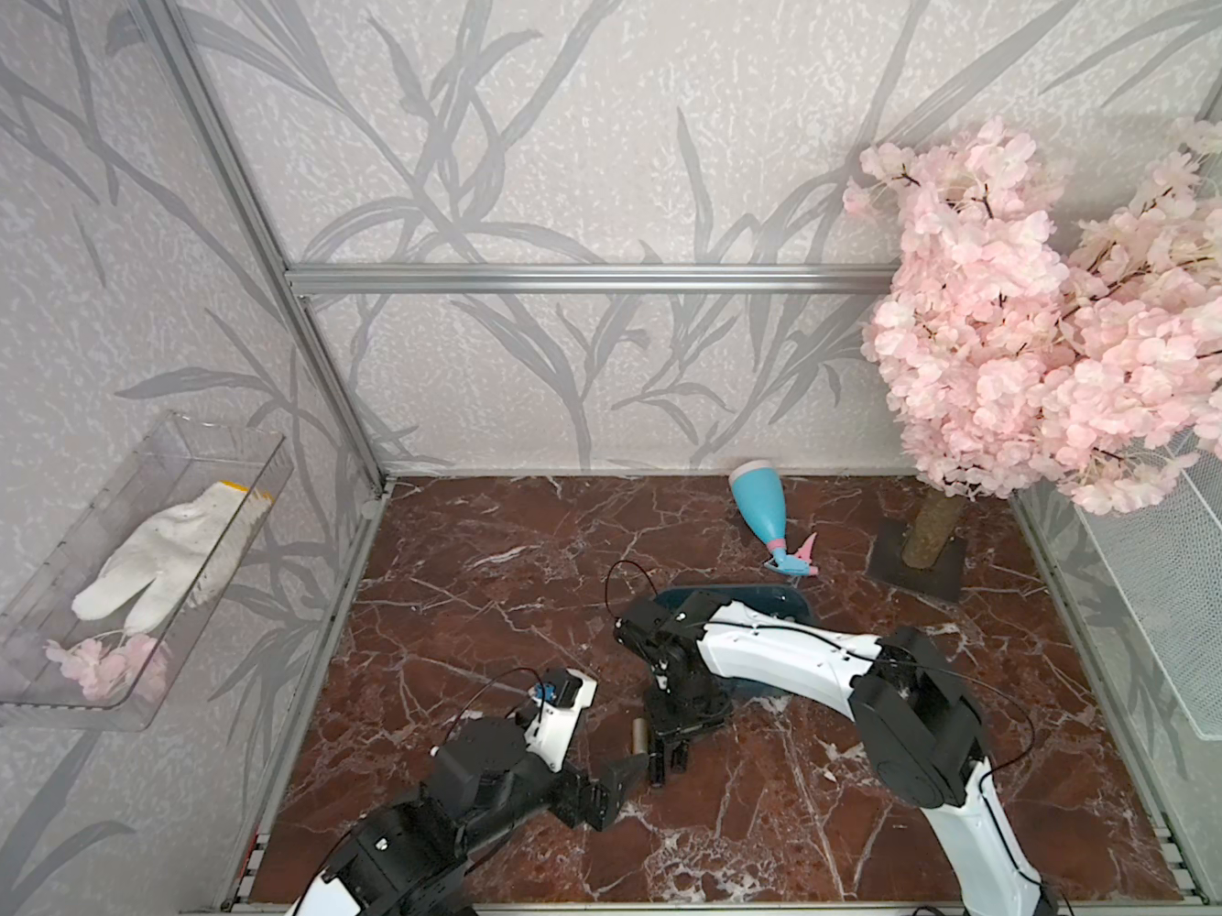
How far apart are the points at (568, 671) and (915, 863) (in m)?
0.503
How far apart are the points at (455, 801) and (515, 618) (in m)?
0.510
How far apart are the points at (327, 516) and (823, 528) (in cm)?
83.6
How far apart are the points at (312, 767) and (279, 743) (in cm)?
11.2
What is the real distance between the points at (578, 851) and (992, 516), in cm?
87.0
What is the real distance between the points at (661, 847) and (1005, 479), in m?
0.618
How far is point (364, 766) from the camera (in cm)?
89.3
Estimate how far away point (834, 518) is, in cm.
117.1
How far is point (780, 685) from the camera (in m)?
0.628
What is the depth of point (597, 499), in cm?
120.1
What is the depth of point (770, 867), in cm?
81.3
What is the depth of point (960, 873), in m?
0.633
